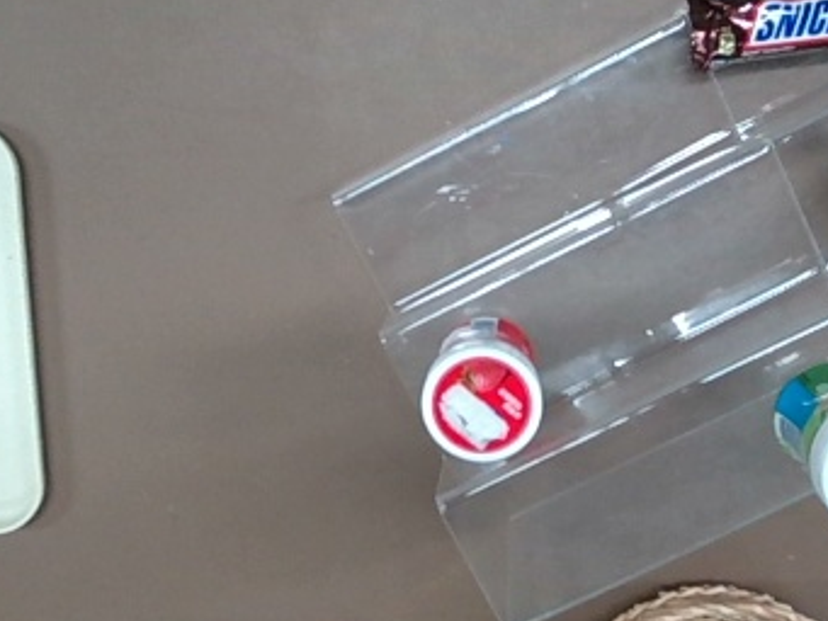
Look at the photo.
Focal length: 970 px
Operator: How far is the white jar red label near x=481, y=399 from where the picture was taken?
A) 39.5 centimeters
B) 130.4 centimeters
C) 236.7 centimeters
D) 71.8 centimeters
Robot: A) 39.5 centimeters
